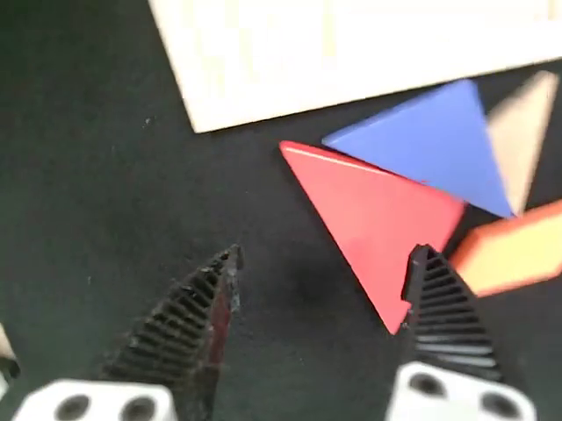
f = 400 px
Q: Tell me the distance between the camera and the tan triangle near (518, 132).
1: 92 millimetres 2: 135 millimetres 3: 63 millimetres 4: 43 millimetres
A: 2
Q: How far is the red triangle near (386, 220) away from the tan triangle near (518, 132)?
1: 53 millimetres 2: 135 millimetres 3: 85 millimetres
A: 1
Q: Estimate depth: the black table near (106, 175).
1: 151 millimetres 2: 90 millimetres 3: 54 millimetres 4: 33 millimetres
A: 1
